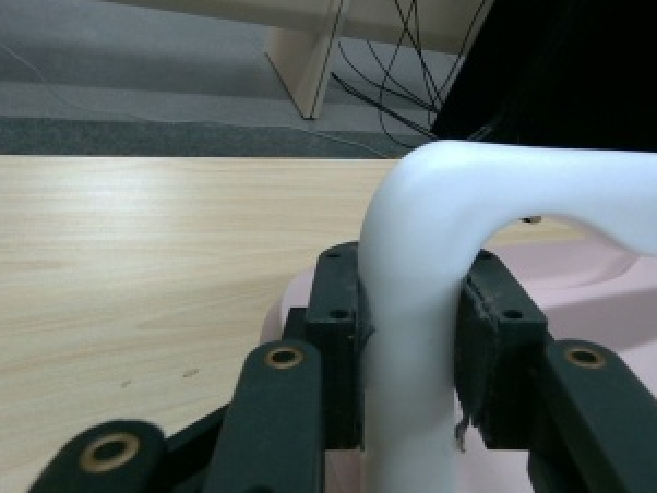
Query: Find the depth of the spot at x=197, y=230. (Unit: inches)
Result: Around 14.0in
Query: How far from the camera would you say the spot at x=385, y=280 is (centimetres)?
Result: Around 9.0cm
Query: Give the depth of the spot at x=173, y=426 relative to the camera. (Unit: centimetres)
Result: Around 25.1cm
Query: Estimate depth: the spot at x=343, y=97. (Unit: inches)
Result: Around 76.0in
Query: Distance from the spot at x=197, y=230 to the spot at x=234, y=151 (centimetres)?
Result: Around 119.6cm
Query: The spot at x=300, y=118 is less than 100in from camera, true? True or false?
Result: True
